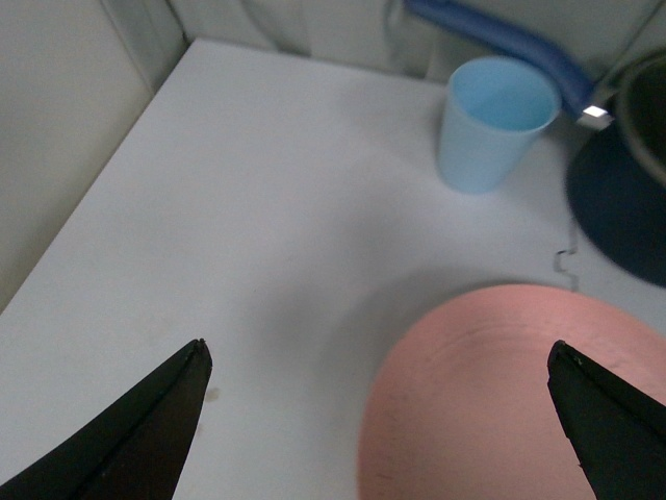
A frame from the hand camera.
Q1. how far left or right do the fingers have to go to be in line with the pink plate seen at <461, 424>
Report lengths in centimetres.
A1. Estimate: 7.6 centimetres right.

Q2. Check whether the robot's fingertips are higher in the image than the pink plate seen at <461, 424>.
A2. Yes.

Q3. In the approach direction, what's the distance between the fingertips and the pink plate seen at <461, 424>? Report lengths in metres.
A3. 0.102 metres forward.

